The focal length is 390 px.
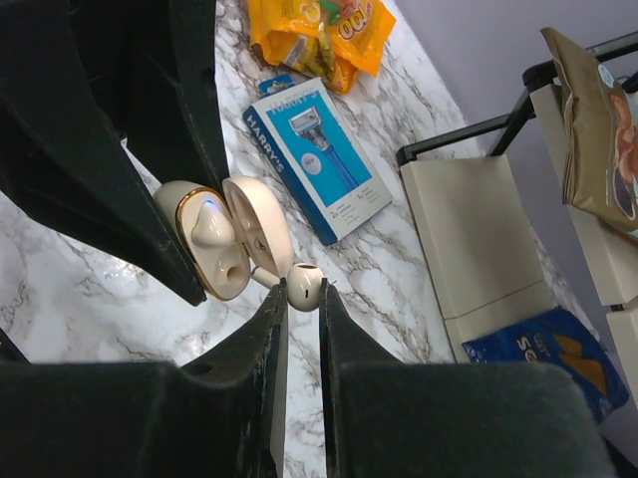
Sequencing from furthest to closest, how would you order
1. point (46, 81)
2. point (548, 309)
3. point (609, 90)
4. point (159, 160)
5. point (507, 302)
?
1. point (548, 309)
2. point (507, 302)
3. point (609, 90)
4. point (159, 160)
5. point (46, 81)

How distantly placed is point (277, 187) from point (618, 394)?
1.916 feet

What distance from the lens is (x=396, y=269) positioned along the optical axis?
0.541 metres

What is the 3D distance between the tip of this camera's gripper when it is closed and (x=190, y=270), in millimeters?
46

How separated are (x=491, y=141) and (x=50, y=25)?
2.368 ft

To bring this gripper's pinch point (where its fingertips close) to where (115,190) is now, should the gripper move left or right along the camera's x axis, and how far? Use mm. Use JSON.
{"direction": "left", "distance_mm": 59}

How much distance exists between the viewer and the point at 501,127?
0.556 meters

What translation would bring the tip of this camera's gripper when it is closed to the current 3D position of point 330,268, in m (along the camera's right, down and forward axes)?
(0.017, 0.014, 0.339)

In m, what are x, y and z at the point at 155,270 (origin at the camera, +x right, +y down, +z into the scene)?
(-0.067, 0.012, 0.158)

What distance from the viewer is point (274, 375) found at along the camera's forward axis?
94 mm

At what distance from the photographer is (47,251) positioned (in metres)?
0.345

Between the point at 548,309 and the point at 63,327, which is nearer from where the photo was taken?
the point at 63,327

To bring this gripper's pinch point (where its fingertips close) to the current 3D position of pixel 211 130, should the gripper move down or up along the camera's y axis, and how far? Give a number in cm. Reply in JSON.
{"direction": "up", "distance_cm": 6.1}

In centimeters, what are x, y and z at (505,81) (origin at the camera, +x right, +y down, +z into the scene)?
(30.4, -26.4, 64.0)

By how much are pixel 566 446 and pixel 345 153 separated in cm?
49.2

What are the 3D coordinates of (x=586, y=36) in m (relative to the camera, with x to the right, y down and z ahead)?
(0.370, -0.286, 0.540)

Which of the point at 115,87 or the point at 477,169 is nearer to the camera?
the point at 115,87

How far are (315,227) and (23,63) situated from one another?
15.77 inches

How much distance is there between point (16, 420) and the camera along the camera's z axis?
0.103ft

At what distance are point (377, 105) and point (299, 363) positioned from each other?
1.299ft

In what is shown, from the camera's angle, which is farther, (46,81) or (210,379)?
(46,81)

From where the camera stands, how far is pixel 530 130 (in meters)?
0.652

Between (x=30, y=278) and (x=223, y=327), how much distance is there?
176 mm

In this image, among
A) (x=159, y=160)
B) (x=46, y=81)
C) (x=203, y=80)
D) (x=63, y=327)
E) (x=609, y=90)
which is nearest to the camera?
(x=46, y=81)

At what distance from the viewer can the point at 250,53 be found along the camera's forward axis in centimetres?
50.1

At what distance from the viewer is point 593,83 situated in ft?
1.181

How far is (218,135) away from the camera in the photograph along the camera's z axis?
15.0 centimetres
